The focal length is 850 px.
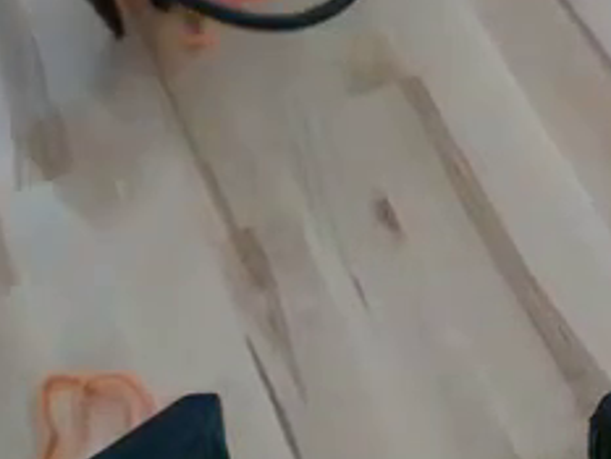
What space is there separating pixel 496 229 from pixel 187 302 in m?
0.148

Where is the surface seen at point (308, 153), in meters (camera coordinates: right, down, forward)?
(0.002, -0.037, 0.426)

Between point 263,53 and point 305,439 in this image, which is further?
point 263,53

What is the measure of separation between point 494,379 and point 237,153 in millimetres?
167

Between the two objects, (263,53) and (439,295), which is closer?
(439,295)

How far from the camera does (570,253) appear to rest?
0.392 m

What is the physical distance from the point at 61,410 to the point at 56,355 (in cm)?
2.6

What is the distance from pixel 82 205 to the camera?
0.421 m

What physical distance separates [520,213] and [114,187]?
0.647 ft

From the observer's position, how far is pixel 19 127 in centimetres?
44.4

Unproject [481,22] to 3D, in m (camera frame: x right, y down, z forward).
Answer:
(0.093, -0.109, 0.455)

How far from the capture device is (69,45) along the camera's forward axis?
0.465 metres

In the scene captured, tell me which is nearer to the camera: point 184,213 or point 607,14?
point 184,213

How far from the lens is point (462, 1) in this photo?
462mm

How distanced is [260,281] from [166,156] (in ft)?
0.277

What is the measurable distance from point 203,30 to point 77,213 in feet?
0.400

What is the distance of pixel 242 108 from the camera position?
440 mm

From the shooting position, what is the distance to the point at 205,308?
392 millimetres

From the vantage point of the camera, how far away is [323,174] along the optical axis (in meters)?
0.420

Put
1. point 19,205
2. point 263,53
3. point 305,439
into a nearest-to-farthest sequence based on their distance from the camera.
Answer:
point 305,439 < point 19,205 < point 263,53

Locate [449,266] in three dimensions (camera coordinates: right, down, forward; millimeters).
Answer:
(67, 17, 394)

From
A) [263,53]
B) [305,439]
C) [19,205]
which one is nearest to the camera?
[305,439]

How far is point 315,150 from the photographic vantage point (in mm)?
426
